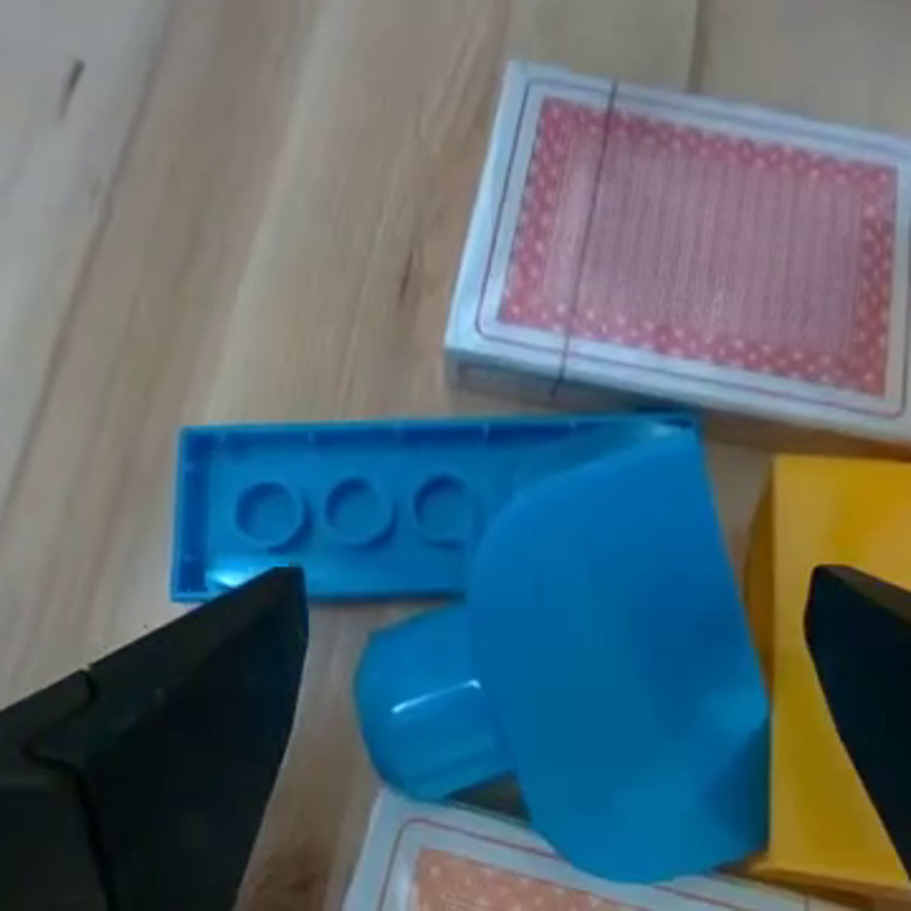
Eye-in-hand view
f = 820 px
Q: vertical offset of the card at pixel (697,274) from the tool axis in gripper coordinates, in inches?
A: up: 1.4 in
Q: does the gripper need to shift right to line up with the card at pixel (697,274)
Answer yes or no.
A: yes
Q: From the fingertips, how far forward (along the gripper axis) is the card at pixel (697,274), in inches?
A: around 2.5 in
